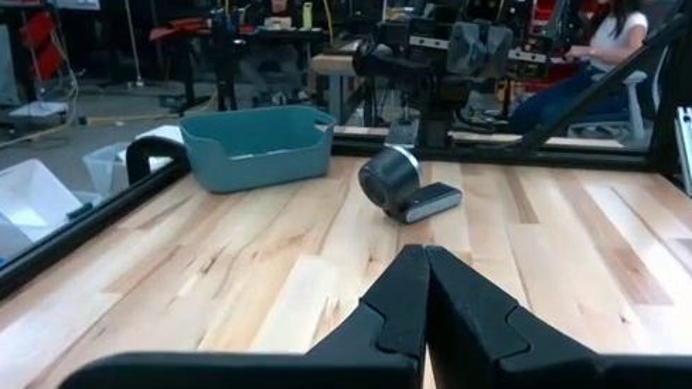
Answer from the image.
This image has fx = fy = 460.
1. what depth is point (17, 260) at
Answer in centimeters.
~44.2 cm
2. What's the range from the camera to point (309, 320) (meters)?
~0.383 m
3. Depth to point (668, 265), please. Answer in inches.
~17.4 in
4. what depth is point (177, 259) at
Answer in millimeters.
~472 mm
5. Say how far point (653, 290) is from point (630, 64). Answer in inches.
~16.0 in
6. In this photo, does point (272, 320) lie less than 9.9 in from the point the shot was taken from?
No
